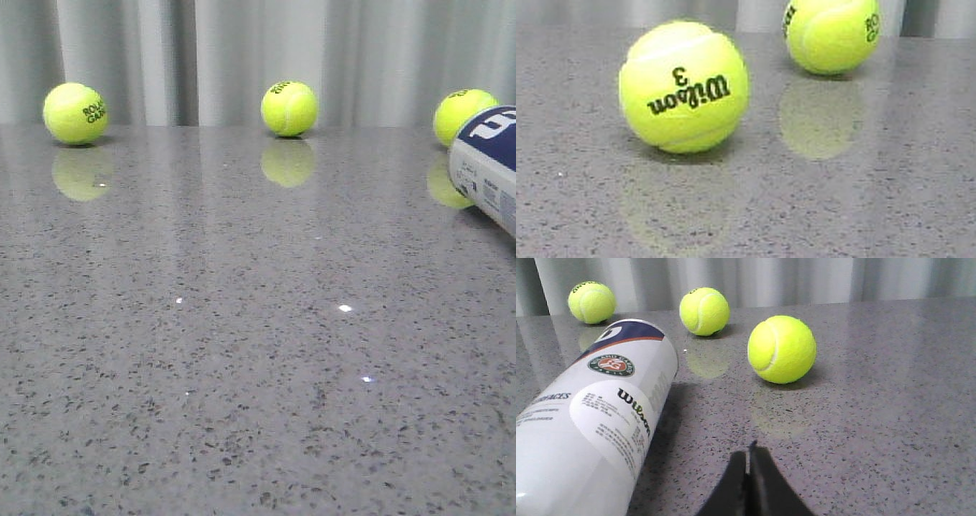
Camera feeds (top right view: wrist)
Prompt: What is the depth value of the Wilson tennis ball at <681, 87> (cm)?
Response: 34.6 centimeters

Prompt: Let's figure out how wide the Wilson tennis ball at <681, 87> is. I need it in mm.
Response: 66 millimeters

